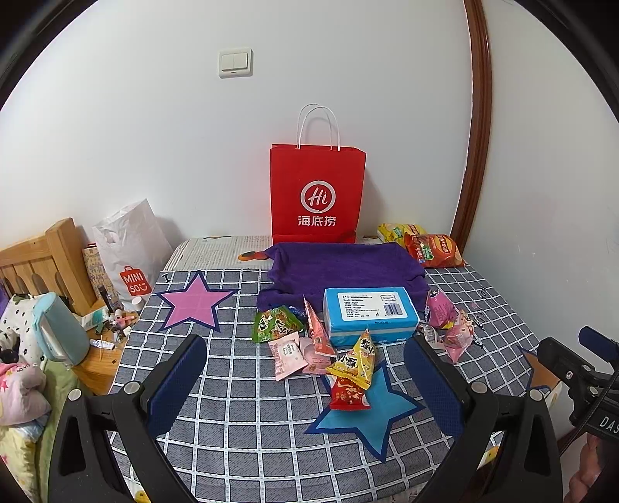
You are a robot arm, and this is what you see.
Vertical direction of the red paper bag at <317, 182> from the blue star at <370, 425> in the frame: up
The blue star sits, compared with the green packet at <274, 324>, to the right in the photo.
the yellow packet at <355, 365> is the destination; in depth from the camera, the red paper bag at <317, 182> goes closer
